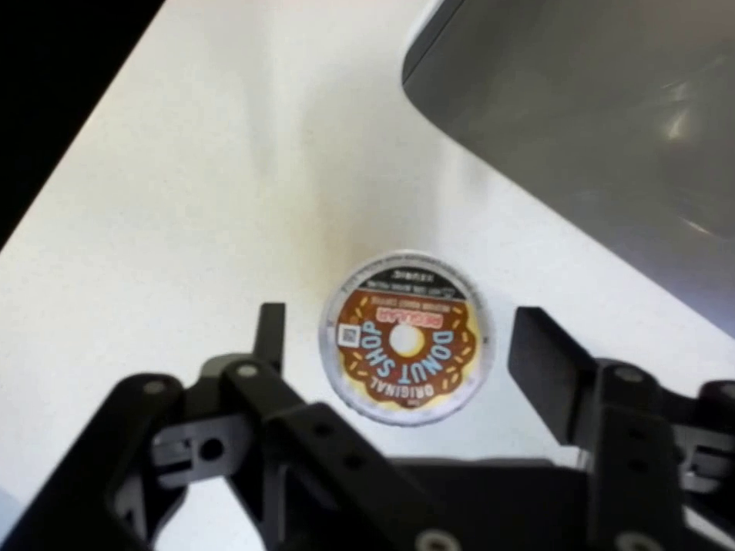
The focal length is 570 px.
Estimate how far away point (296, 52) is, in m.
0.201
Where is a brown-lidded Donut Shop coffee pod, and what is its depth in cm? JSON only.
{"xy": [404, 337], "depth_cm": 15.8}
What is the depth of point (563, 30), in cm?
35.8
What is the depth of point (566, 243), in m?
0.198
